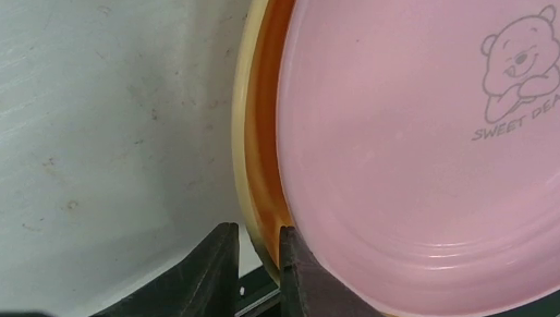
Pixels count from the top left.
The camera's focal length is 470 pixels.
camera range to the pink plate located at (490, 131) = 18.8 cm
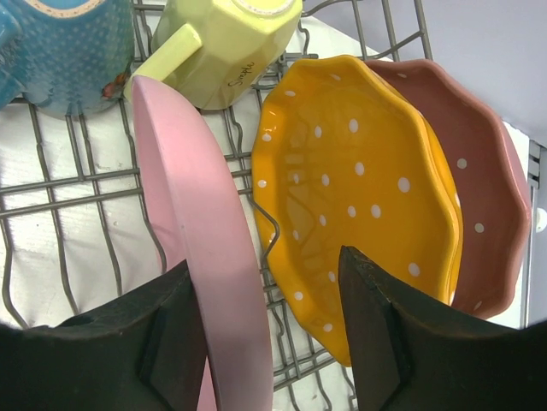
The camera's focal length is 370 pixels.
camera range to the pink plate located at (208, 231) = 11.0 cm
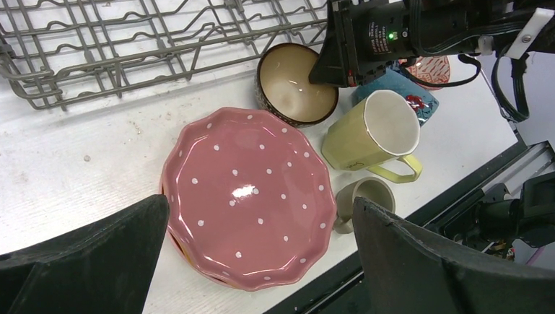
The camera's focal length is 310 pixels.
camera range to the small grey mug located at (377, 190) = 41.8 cm
